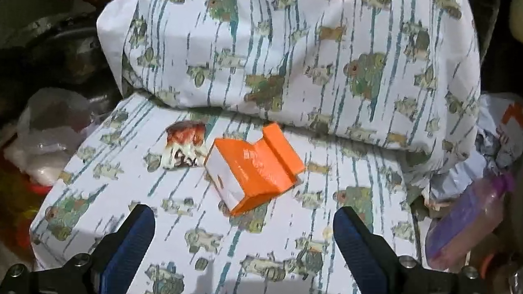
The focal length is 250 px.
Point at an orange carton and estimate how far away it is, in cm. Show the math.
Pixel: (248, 175)
Opposite edges: (215, 185), (289, 143)
Apparent span = sqrt((289 - 215)^2 + (185 - 143)^2) = 85 px
True span: about 11.4 cm
Depth = focal length * true span / apparent span = 250 * 11.4 / 85 = 33.5 cm
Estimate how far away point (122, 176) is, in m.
0.35
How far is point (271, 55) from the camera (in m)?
0.39
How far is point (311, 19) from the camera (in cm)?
32.5
